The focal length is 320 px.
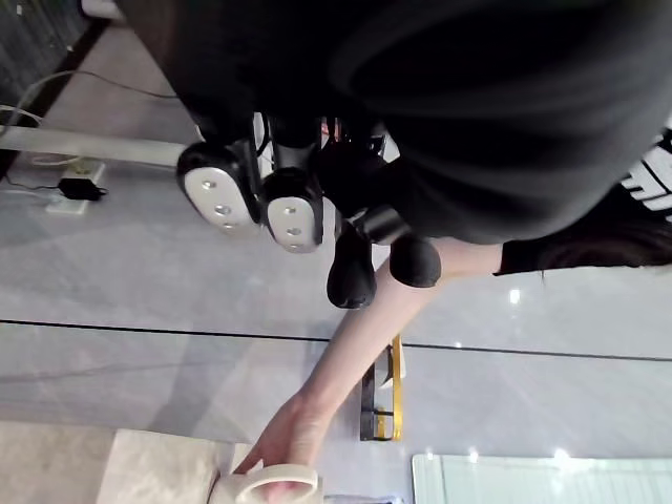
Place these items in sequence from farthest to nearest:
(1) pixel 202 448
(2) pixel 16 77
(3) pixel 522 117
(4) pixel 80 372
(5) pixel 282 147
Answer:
(2) pixel 16 77 > (4) pixel 80 372 > (1) pixel 202 448 > (5) pixel 282 147 > (3) pixel 522 117

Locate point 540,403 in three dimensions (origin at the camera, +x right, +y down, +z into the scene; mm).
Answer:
(401, 284, 650)

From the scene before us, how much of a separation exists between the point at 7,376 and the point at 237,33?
2.602 feet

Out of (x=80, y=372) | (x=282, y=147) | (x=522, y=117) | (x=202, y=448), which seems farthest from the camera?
(x=80, y=372)

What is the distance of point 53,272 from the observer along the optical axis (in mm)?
649

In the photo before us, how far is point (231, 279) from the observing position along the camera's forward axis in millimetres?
705

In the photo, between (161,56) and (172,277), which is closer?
(161,56)

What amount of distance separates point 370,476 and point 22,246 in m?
0.85

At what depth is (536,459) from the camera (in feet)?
1.97

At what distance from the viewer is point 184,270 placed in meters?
0.70

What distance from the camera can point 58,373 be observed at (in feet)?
1.86

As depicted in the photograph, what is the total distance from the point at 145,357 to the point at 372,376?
431mm

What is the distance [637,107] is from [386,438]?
2.012 feet

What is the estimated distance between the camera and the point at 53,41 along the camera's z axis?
95.2 cm

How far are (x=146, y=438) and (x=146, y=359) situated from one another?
499 mm

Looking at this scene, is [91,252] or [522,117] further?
[91,252]

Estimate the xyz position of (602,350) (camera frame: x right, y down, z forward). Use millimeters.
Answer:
(585, 193, 717)

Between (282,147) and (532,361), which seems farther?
(532,361)

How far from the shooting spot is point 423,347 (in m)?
0.68

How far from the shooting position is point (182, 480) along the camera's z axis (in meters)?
0.25

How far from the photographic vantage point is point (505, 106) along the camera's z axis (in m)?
0.05

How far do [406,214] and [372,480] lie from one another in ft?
2.05

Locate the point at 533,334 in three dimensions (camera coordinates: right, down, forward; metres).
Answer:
(0.428, 0.157, 0.716)
